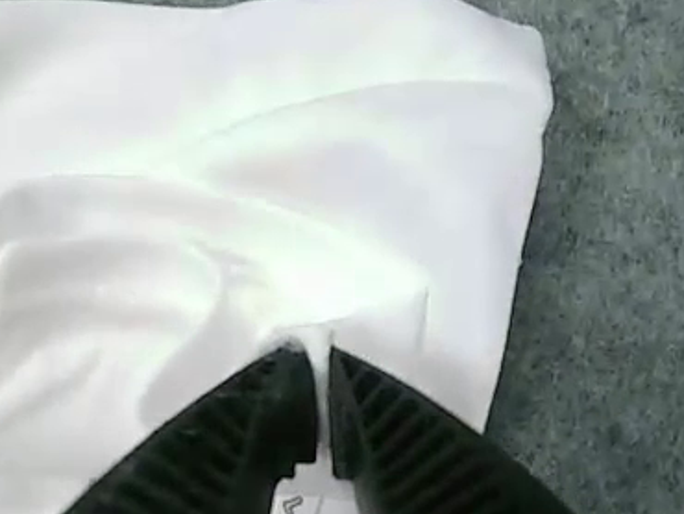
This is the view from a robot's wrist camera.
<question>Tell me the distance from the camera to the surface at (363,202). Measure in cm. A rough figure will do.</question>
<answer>16 cm.</answer>
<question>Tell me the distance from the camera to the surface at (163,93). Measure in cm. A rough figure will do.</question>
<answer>16 cm.</answer>
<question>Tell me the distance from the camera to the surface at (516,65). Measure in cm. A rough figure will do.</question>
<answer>17 cm.</answer>
